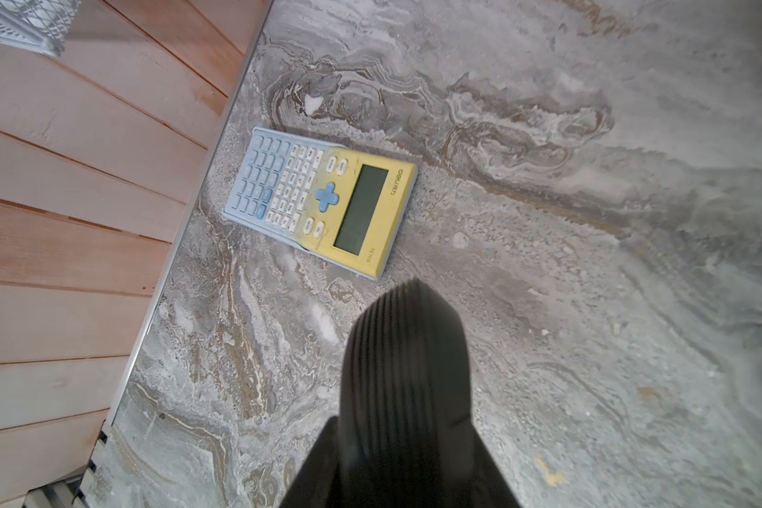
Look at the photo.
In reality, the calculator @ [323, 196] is 8 centimeters wide.
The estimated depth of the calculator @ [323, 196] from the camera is 22 centimeters.
